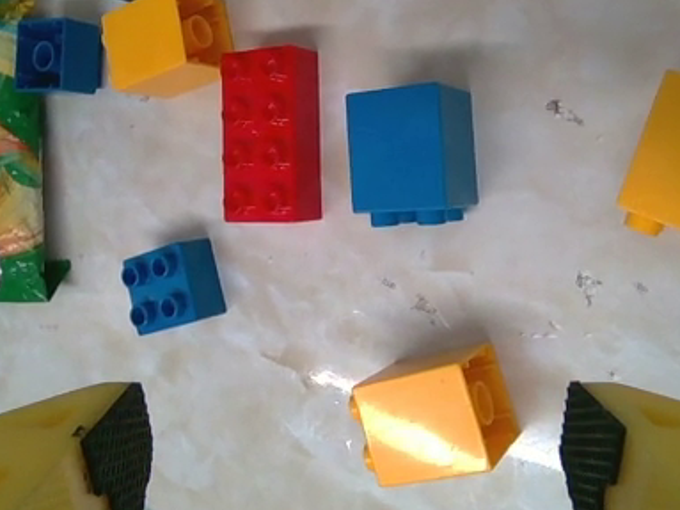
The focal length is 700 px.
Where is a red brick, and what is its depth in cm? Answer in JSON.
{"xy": [272, 132], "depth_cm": 25.2}
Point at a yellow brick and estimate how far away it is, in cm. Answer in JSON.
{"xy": [434, 414], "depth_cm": 20.7}
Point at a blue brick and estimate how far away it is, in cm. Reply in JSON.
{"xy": [412, 151], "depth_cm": 21.3}
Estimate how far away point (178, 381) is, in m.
0.294
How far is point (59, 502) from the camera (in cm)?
6.7
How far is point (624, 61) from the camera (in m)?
0.215
